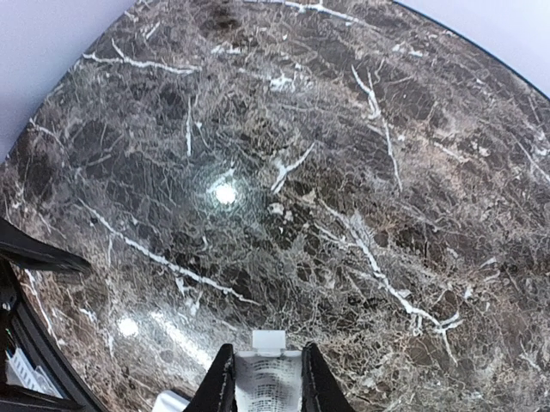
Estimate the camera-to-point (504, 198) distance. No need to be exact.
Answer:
about 26 centimeters
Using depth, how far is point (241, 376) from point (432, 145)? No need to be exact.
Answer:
about 31 centimeters
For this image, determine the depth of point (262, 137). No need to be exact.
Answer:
about 33 centimeters
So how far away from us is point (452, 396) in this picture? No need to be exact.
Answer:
about 22 centimeters
